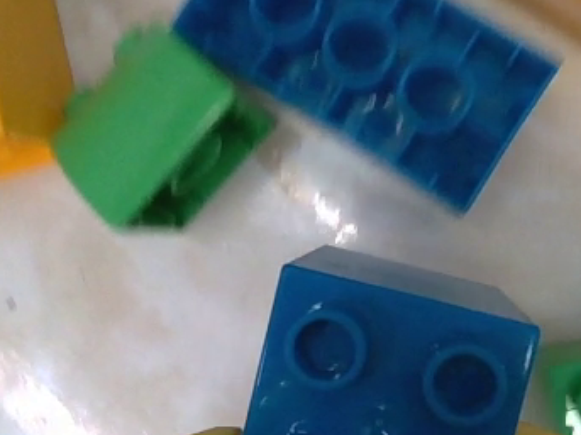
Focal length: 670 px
From where the picture was taken, the surface at <70, 346> is about 15.1 centimeters away.
Seen from the camera, the long blue brick at <366, 53> lies at a depth of 12.1 centimeters.
Checking the surface at <260, 129> against the surface at <158, 183>, the farther from the camera turns out to be the surface at <260, 129>.
